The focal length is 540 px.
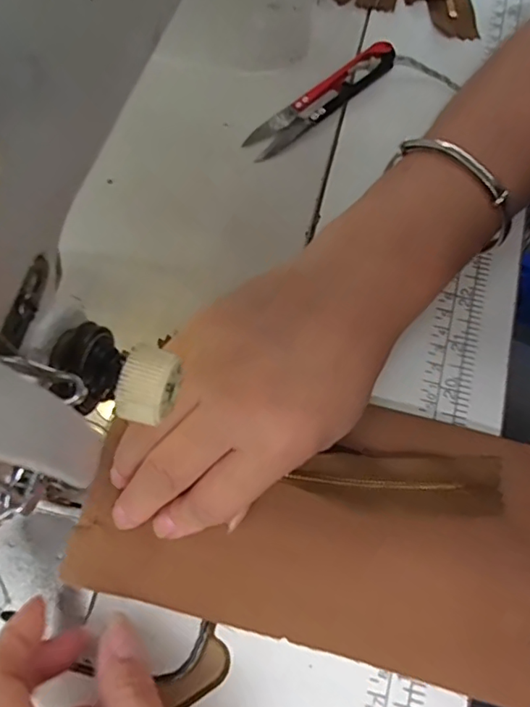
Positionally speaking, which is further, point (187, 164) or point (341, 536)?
point (187, 164)

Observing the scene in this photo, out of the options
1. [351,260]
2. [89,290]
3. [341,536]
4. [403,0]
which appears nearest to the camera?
[351,260]

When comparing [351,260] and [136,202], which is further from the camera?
[136,202]

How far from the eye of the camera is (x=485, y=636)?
0.763ft

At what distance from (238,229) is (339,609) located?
0.647ft

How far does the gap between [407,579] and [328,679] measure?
54mm

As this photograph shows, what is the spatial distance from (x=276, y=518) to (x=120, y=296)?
14.1 cm

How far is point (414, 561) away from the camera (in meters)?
0.243

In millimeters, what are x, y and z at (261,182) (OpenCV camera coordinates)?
(-2, -97, 308)

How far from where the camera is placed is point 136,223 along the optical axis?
30.3 centimetres

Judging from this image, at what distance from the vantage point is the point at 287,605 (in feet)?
0.786

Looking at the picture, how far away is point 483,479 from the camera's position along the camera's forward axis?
0.251 m

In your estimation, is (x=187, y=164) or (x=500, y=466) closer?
(x=500, y=466)

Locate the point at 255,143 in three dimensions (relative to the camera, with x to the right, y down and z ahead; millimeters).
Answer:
(-6, -121, 312)

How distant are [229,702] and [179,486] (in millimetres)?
98

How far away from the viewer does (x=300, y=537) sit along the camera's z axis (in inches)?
9.68

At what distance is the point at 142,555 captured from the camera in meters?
0.245

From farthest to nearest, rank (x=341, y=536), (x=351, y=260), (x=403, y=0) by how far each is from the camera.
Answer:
(x=403, y=0), (x=341, y=536), (x=351, y=260)

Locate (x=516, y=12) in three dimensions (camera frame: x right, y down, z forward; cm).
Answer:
(15.5, -20.9, 33.2)

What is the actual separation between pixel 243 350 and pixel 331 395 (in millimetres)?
38

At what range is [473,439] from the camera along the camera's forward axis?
10.15 inches

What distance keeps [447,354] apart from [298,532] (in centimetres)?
11.5

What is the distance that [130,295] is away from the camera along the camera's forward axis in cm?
29.0
